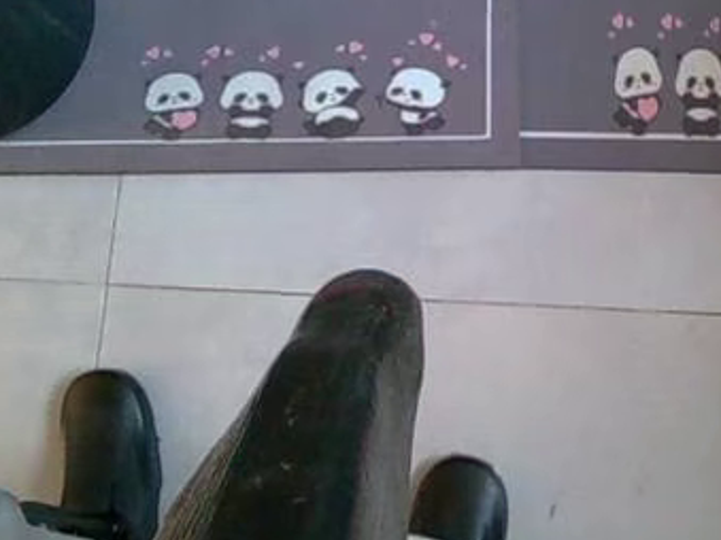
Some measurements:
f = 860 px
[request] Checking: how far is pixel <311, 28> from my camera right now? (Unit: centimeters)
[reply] Approximately 68.6 cm.
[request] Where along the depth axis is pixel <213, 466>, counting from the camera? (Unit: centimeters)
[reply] Approximately 6.8 cm.
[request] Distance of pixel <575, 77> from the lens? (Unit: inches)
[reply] Approximately 25.2 in.
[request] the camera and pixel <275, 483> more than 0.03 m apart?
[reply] Yes.
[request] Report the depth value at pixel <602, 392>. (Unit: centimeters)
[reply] Approximately 61.3 cm.
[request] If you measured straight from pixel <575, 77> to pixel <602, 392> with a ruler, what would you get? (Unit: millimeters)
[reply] Approximately 240 mm.
